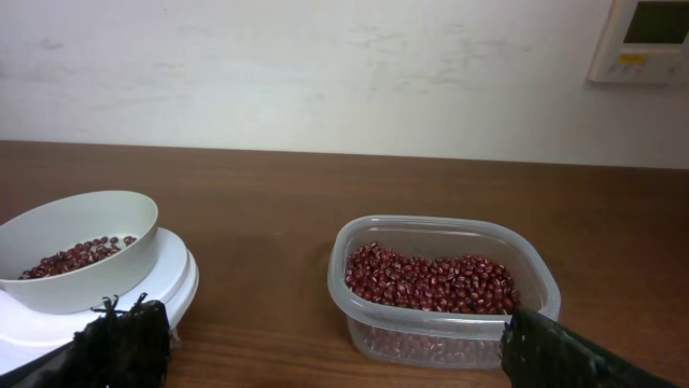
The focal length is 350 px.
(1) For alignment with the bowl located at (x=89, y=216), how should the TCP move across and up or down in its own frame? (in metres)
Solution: 0.237 metres to the left, then 0.083 metres down
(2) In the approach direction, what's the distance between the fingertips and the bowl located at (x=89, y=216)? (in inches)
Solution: approx. 8.4 inches
